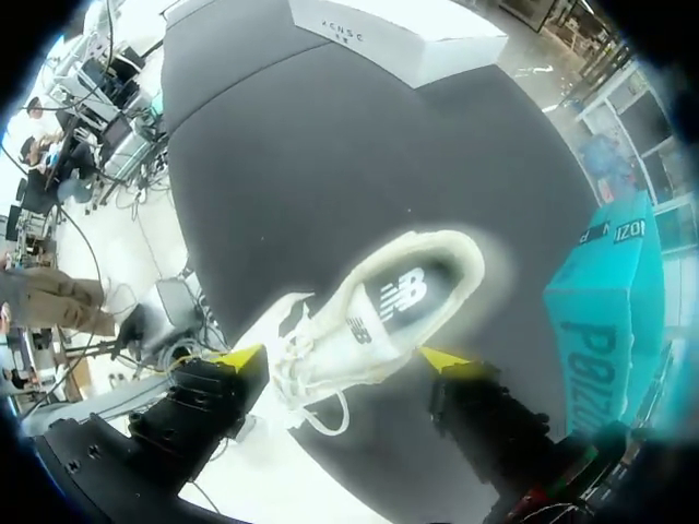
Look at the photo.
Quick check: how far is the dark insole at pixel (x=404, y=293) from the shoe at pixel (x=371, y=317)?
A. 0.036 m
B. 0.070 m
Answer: B
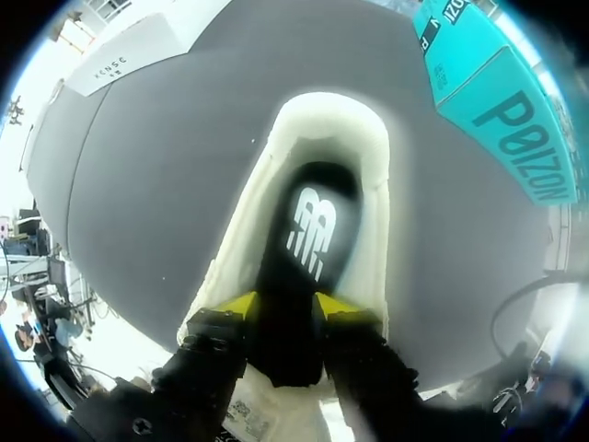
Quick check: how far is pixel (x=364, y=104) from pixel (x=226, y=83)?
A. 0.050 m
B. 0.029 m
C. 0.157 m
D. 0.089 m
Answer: C
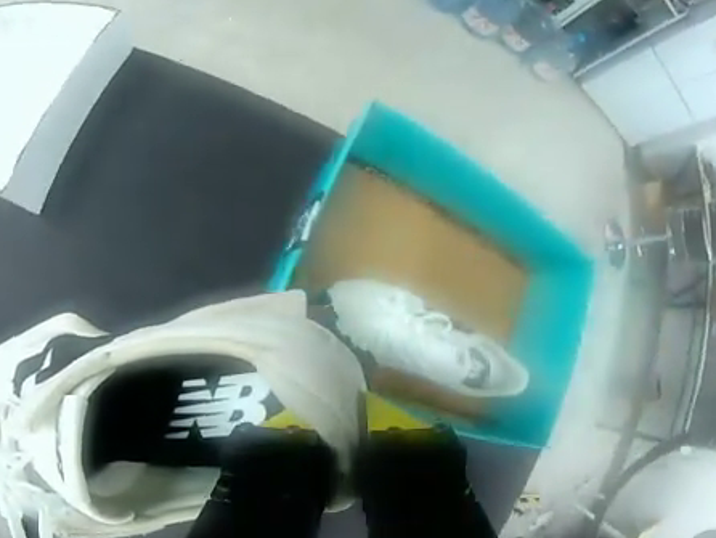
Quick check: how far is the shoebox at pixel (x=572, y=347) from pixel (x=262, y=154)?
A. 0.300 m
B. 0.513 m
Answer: B
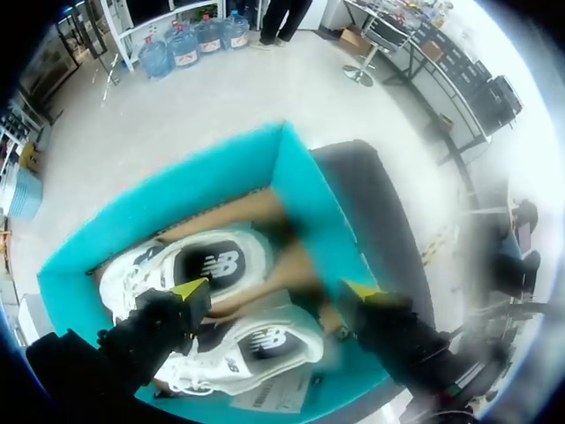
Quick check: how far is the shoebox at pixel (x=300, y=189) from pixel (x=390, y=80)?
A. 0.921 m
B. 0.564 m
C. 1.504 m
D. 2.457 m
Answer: D
